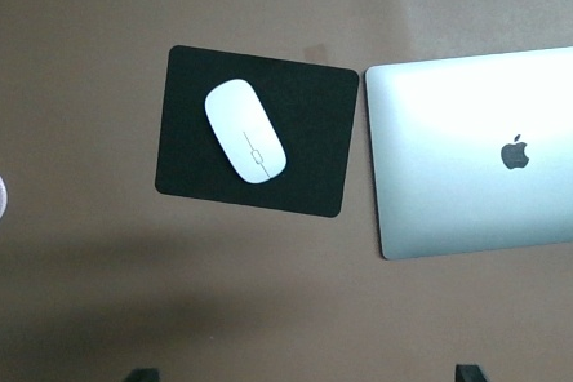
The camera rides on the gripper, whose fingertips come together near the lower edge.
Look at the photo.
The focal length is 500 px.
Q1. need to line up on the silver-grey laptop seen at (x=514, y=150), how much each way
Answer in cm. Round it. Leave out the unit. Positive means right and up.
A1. 20, 7

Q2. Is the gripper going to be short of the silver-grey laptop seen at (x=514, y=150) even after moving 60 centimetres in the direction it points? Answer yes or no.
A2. no

